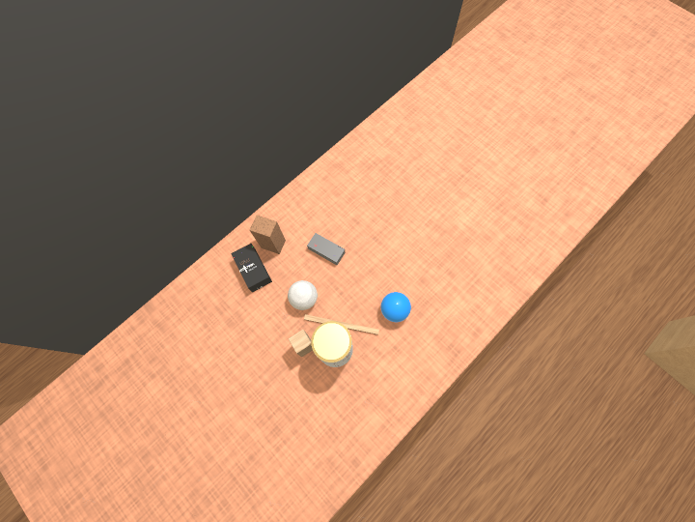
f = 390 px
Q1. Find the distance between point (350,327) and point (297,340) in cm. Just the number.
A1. 12

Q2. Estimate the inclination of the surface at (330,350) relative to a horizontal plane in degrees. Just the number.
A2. 0

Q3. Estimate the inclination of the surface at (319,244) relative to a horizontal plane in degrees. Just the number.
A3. 1

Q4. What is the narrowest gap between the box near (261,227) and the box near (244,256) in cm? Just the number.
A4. 1

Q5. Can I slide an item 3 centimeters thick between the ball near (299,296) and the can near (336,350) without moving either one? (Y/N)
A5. Y

